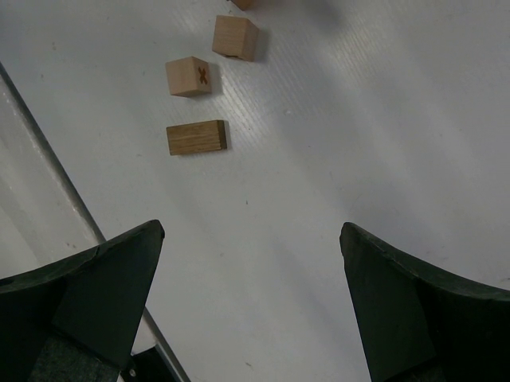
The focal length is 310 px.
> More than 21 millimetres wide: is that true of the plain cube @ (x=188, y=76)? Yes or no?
yes
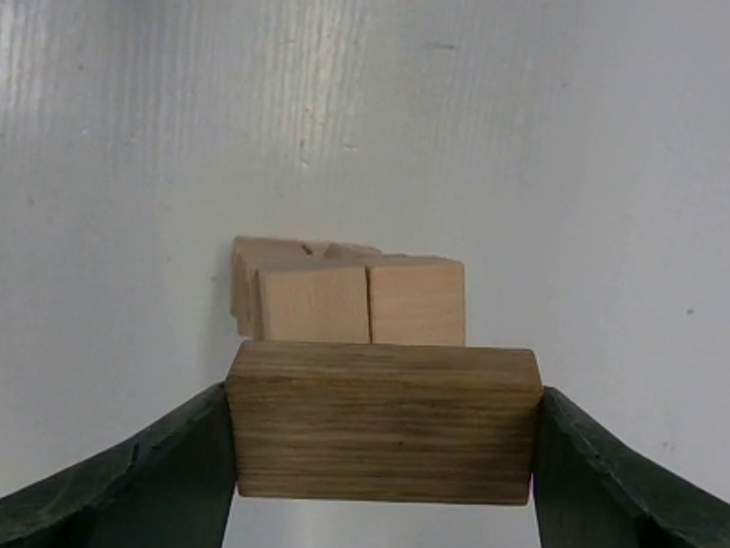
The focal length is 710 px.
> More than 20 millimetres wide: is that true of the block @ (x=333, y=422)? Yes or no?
yes
